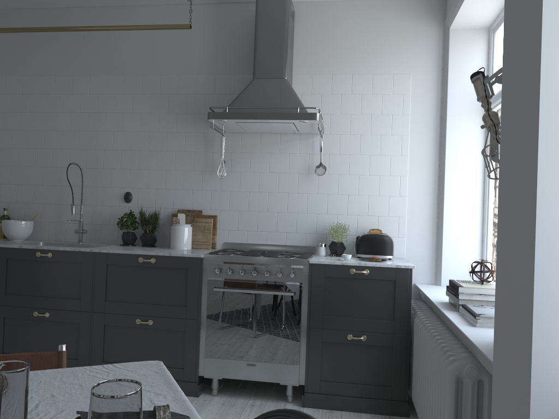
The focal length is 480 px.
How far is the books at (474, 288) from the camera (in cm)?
287.5
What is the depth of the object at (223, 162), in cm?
407.7
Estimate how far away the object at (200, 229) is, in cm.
417.2
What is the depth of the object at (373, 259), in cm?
357.1
